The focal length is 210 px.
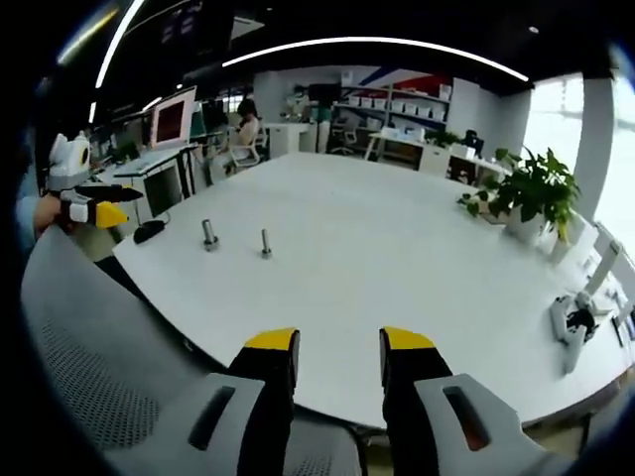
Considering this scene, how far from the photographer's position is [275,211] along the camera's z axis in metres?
0.569

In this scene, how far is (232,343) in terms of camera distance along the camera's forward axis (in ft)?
0.793

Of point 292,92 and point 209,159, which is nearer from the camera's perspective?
point 209,159

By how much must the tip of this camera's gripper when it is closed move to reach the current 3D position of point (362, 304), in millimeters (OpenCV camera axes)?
(37, 55, 197)

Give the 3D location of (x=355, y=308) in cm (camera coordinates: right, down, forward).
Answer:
(3.6, 11.4, 31.7)

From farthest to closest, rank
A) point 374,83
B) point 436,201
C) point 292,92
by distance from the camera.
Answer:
point 292,92
point 374,83
point 436,201

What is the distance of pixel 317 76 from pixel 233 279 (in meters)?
6.189

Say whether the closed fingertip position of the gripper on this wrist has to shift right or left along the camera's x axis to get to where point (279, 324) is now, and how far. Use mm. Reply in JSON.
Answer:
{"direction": "left", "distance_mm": 89}

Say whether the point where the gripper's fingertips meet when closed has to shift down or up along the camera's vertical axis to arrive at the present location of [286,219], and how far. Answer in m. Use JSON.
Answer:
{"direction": "up", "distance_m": 0.100}

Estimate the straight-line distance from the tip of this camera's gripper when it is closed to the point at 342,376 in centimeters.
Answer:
15.2

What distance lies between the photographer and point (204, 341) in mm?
233

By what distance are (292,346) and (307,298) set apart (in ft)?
0.801

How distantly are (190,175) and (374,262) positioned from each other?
6.763 feet

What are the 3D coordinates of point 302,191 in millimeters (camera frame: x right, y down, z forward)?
(-104, -153, 703)

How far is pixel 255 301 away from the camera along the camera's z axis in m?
0.311

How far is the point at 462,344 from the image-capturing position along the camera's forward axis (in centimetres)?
25.2

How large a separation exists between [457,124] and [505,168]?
5.250ft

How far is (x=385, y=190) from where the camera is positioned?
77.1 centimetres

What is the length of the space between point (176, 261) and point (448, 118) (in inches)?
214.69

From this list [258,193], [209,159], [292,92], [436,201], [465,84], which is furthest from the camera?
[292,92]

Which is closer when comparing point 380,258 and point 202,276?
point 202,276

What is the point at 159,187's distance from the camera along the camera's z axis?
1572 mm

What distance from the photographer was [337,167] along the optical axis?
100.5 centimetres

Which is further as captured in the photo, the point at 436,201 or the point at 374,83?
the point at 374,83

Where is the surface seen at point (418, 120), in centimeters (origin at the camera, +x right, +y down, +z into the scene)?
(207.7, -282.5, 423.5)

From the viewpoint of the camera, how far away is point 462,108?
3571mm

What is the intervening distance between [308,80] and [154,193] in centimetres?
519.3
